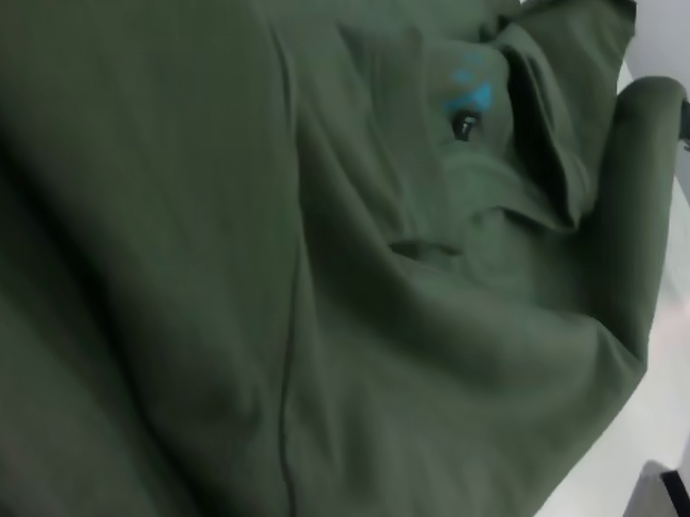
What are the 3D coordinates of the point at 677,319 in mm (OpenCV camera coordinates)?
(233, 43, 662)

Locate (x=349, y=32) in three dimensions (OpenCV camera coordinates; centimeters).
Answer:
(0.2, -8.1, 32.3)

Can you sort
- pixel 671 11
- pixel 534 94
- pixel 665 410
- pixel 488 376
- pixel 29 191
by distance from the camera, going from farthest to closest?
pixel 671 11
pixel 665 410
pixel 534 94
pixel 488 376
pixel 29 191

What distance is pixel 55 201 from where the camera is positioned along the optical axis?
167mm

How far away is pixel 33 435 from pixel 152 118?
0.215 ft

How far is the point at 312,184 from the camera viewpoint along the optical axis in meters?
0.240

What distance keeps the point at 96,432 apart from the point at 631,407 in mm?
379

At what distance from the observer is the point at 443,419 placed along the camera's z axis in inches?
11.14

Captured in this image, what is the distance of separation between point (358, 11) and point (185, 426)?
21.7 cm

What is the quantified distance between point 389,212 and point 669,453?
0.997 feet

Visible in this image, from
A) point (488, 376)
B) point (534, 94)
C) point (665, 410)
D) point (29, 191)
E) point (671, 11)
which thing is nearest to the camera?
point (29, 191)

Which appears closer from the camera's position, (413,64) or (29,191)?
(29,191)

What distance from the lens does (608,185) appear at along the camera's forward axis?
522 mm

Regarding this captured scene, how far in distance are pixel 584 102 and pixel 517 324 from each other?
241 millimetres

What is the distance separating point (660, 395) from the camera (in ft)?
1.803

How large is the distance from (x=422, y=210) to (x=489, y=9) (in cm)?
24.1

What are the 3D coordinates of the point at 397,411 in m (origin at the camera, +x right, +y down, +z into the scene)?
(0.015, 0.043, 0.260)

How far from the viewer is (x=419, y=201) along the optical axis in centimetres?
31.6

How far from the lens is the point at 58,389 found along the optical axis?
16.8cm

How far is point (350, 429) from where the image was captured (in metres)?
0.234

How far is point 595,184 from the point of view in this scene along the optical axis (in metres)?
0.521

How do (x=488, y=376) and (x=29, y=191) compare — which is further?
(x=488, y=376)
